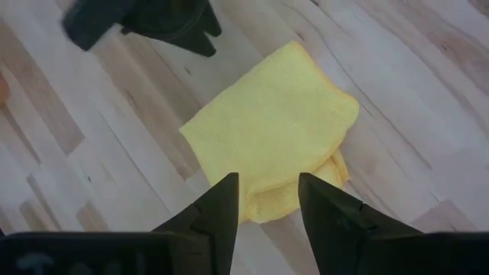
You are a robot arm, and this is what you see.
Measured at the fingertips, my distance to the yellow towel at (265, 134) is 16.8 cm.
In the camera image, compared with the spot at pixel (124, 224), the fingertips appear higher.
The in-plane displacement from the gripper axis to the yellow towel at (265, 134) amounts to 1.1 cm to the right and 3.5 cm down.
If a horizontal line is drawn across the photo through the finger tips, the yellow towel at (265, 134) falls above it.
